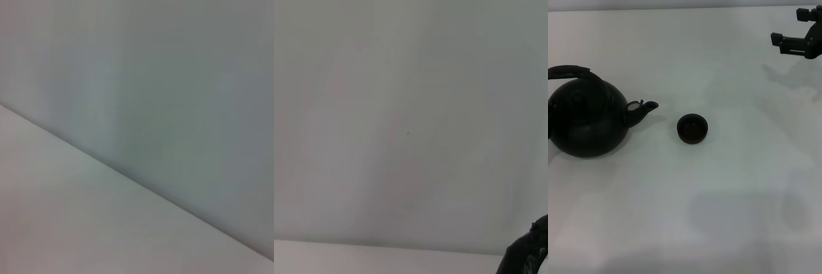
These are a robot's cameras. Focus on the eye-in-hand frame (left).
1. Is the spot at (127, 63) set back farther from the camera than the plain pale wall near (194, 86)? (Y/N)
Y
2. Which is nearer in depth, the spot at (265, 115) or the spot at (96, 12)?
The spot at (265, 115) is closest.
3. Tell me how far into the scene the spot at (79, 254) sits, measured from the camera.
379 millimetres from the camera.
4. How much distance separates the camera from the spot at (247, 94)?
347 millimetres or so.
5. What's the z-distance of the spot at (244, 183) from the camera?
About 383 millimetres from the camera.
